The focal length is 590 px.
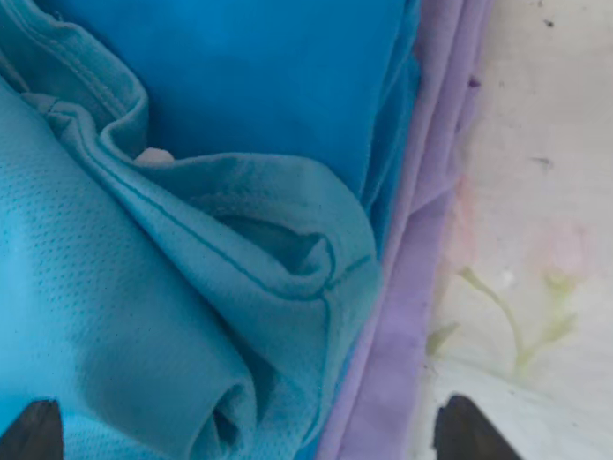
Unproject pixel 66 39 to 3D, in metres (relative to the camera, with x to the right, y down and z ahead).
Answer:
(-0.068, -0.050, 0.155)

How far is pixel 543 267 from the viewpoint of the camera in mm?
149

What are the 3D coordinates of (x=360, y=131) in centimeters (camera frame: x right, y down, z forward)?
(1.0, -1.8, 11.2)

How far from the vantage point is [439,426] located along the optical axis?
10.7 cm

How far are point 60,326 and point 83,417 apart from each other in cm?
1.6

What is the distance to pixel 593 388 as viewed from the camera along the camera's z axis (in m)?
0.147

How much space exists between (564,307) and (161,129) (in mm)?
101

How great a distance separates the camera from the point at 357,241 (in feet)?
0.372

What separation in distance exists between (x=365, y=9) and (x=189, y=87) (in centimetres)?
4.8

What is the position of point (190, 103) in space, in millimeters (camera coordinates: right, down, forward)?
(-28, -28, 136)

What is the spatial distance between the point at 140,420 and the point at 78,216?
0.037 metres

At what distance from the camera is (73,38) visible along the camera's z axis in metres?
0.155

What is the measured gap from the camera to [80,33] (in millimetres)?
153

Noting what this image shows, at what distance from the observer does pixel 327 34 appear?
0.113m

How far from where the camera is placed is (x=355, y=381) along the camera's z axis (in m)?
0.149

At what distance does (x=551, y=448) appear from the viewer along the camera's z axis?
0.502ft

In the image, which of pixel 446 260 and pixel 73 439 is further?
pixel 446 260

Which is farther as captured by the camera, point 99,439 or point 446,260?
point 446,260

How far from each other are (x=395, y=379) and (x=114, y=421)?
0.068 m

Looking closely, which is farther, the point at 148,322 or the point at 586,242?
the point at 586,242

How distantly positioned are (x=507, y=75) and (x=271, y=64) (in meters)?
0.062
